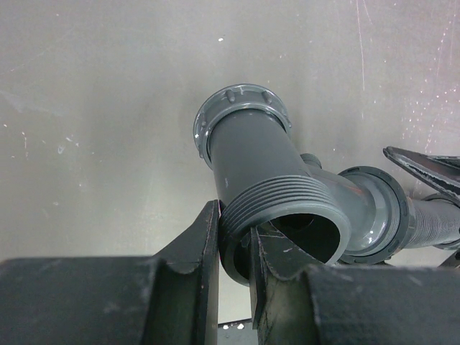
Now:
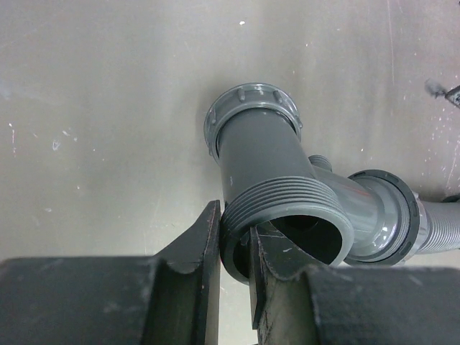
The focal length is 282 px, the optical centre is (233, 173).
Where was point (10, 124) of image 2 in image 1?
[23, 133]
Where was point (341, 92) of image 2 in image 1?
[313, 98]
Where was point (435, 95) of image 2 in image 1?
[405, 99]
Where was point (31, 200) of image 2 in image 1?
[41, 196]
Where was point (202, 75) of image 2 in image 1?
[185, 87]
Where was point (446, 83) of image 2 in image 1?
[416, 86]
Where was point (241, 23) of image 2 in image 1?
[220, 40]
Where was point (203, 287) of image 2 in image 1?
on the gripper
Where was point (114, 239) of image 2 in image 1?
[111, 229]
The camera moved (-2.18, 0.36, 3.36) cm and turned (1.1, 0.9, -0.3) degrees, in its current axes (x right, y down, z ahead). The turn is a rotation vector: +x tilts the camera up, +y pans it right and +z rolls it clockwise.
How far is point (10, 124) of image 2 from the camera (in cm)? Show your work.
Same point in image 1: (23, 133)
Lens distortion: small
Corrected for the turn = (23, 133) rotated by (-1.1, -0.9, 0.3) degrees = (17, 137)
Shift in y = 137 - 124 = 13 px
Pixels from centre = 137 - 173 = -36 px
Depth = (focal length × move down - pixels from centre × move ahead) / shift = (282 × 0.36 - (-36) × 3.36) / 13 = (101.52 - (-120.96)) / 13 = 222.48 / 13 = 17.1 cm
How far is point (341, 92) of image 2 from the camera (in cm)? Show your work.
Same point in image 1: (313, 98)
Lens distortion: small
Corrected for the turn = (313, 98) rotated by (-1.1, -0.9, 0.3) degrees = (308, 104)
Shift in x = 308 - 341 = -33 px
Pixels from centre = 308 - 233 = 75 px
Depth = (focal length × move right - pixels from centre × move ahead) / shift = (282 × (-2.18) - 75 × 3.36) / (-33) = (-614.76 - 252) / (-33) = -866.76 / (-33) = 26.3 cm
